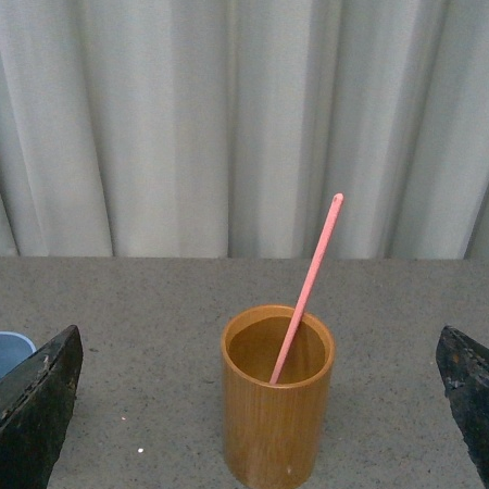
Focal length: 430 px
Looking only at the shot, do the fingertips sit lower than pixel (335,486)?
No.

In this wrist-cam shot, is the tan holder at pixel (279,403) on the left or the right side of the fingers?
Right.

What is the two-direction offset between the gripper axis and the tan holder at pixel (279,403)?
3.4 centimetres to the right / 16.4 centimetres down.

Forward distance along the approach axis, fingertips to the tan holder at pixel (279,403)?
11.5 centimetres.

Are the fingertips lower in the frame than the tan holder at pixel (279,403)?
No.

